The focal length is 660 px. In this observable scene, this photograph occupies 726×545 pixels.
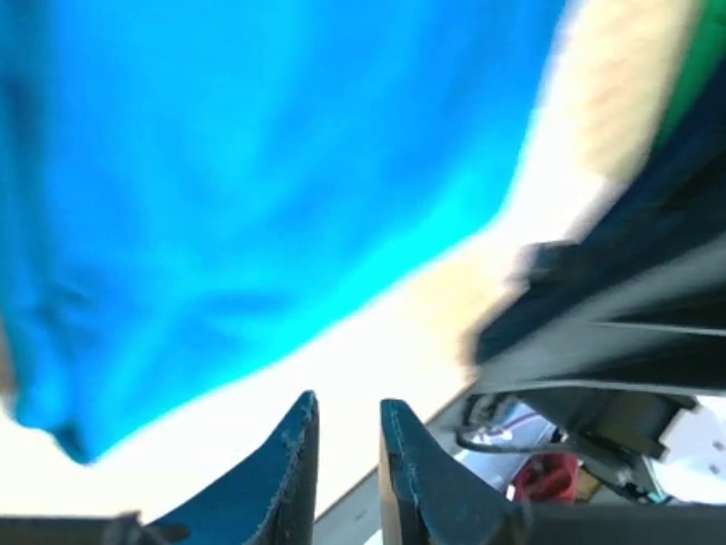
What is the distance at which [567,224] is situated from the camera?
18.76 inches

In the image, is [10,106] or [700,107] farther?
[700,107]

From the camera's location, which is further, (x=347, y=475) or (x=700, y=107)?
(x=347, y=475)

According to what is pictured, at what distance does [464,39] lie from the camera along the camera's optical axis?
0.23 meters

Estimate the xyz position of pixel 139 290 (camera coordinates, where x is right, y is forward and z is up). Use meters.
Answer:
(-0.056, 0.166, -0.005)

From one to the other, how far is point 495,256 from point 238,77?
0.850 feet

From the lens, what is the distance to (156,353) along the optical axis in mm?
177

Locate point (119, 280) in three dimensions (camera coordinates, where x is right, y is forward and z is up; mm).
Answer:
(-60, 161, -2)

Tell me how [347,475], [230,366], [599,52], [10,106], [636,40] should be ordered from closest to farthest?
[10,106]
[230,366]
[599,52]
[636,40]
[347,475]

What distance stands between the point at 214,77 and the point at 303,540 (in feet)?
0.37

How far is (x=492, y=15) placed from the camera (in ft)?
0.78

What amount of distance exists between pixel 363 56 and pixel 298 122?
1.14 inches

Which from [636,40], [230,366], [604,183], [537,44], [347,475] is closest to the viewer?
[230,366]

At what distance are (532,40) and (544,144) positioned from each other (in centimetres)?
10.5

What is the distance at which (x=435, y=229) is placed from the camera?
0.27 meters

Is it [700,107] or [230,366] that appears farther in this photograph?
[230,366]

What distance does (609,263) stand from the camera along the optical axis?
16.3 cm

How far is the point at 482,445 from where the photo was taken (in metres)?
0.57

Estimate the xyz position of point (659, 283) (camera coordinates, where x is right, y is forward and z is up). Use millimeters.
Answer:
(73, 161, -3)

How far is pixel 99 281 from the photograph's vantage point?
0.16 meters

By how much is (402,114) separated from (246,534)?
0.18 metres

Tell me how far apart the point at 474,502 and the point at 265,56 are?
0.421 feet

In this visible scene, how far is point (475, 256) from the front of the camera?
37.2cm
